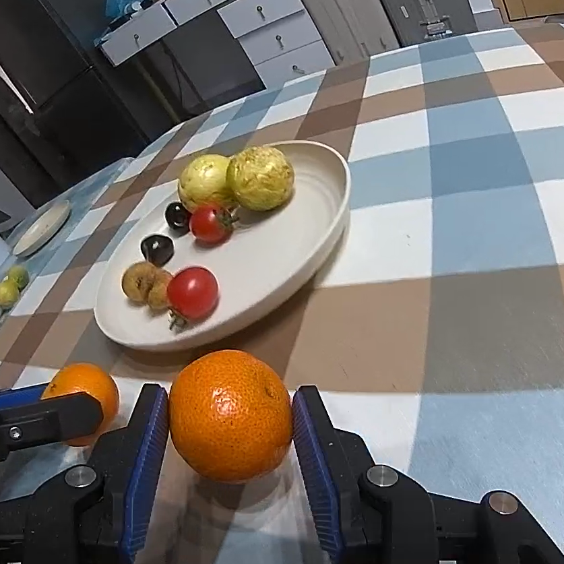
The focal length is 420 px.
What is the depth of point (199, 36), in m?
2.03
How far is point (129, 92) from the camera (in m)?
2.02
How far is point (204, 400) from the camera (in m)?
0.12
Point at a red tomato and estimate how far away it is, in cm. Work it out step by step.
Pixel: (211, 222)
Edges: (189, 224), (232, 224)
Size in pixels = 232 - 189 = 43 px
Physical size ≈ 3.1 cm
Depth = focal length * physical size / size in pixels = 420 * 3.1 / 43 = 30.3 cm
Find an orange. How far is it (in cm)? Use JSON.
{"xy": [230, 414], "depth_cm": 11.2}
